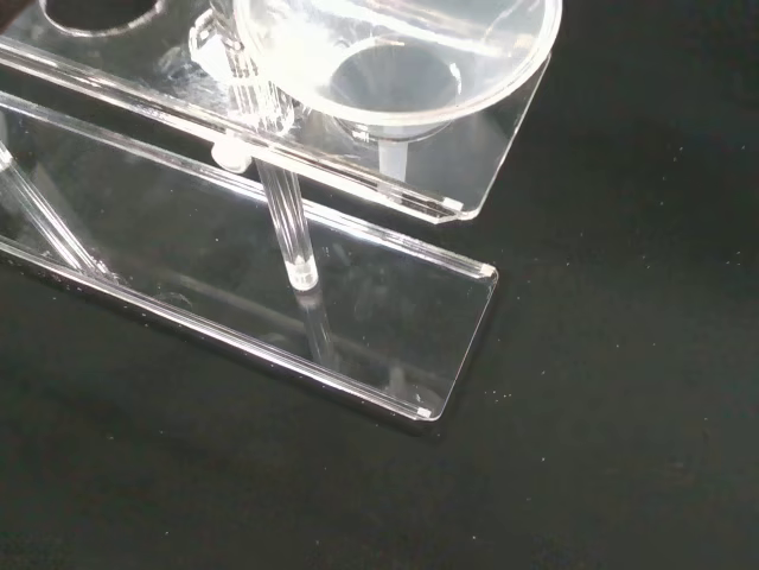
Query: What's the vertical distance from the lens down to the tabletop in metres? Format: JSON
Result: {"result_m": 0.356}
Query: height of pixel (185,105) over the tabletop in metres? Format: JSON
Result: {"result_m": 0.179}
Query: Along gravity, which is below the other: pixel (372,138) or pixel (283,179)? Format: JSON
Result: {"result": "pixel (283,179)"}
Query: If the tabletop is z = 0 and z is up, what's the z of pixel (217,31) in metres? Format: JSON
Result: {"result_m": 0.187}
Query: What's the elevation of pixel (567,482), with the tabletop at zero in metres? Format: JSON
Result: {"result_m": 0.000}
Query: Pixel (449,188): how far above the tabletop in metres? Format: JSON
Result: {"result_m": 0.177}
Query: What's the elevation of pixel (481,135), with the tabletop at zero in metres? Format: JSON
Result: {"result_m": 0.177}
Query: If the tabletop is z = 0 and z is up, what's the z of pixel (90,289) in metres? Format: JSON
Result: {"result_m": 0.000}
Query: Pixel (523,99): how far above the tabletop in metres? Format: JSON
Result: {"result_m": 0.175}
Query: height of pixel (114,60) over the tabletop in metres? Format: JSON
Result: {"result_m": 0.181}
